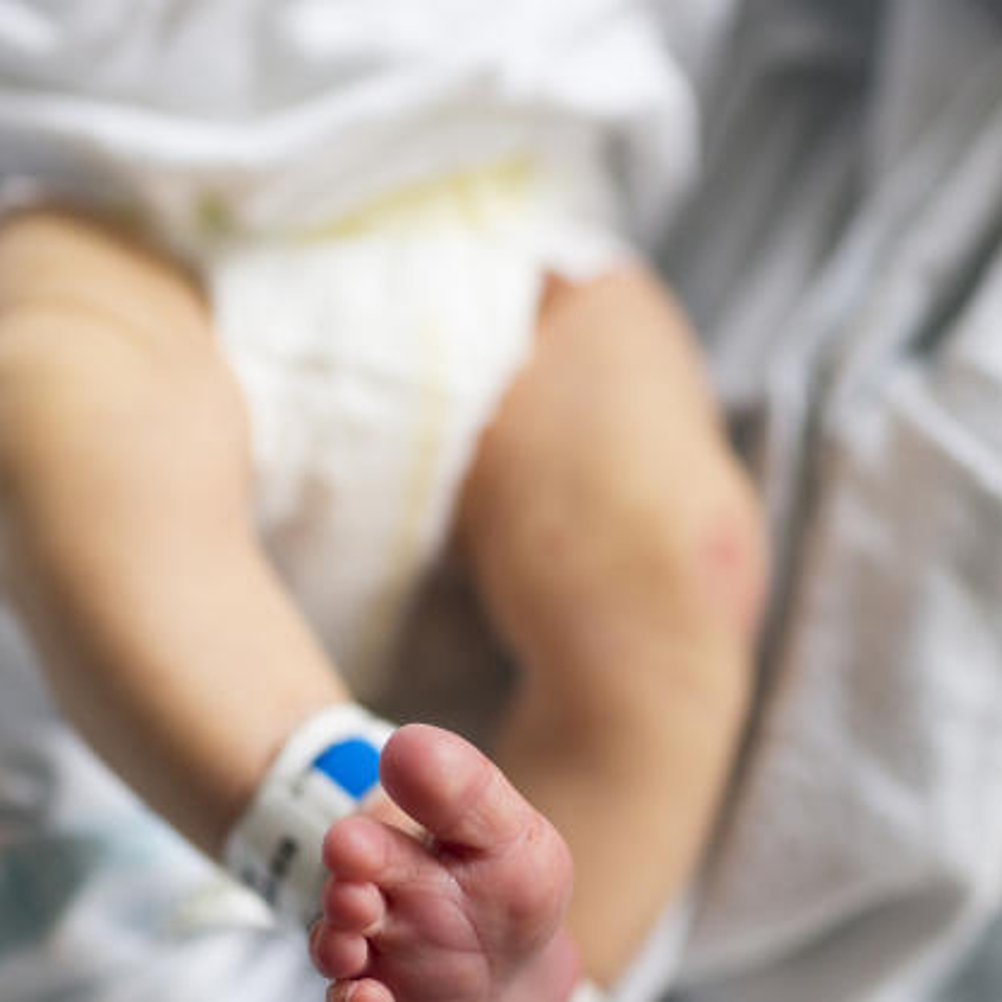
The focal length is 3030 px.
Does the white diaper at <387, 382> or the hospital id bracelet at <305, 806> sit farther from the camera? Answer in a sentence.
Comparing the white diaper at <387, 382> with the hospital id bracelet at <305, 806>, the object at greater depth is the white diaper.
